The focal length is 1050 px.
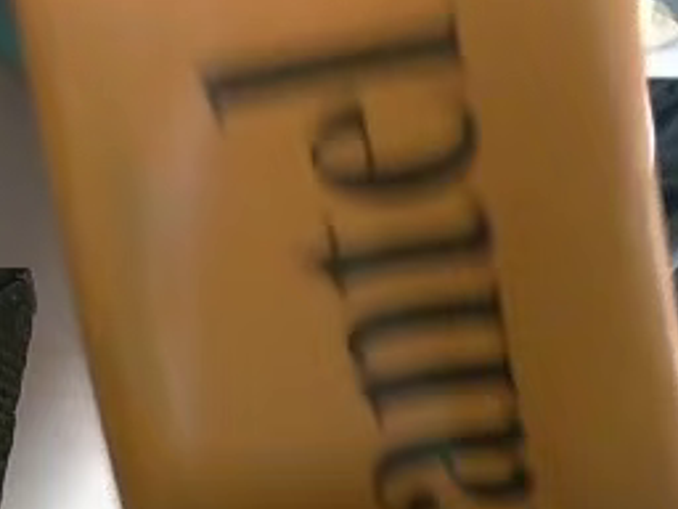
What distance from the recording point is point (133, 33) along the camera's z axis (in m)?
0.055

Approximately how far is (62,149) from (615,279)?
32mm

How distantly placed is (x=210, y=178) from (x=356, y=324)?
0.011 metres

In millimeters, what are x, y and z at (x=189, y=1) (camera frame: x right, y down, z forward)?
(-8, -14, 55)

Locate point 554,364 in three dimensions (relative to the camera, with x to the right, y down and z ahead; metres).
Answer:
(0.012, 0.006, 0.061)

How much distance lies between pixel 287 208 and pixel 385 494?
1.7 centimetres

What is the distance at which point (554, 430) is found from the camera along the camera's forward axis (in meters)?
0.061

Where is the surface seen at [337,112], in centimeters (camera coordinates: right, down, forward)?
(0.0, -0.8, 5.6)

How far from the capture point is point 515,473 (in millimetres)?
60

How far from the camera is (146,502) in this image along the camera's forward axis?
59mm

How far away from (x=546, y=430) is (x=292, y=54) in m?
0.026

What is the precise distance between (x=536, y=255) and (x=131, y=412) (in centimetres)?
2.4

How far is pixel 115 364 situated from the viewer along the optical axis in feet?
0.189

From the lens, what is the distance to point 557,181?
58 mm

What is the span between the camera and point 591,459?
2.40 inches

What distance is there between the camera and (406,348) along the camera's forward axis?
0.194ft

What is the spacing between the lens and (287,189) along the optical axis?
5.6 cm
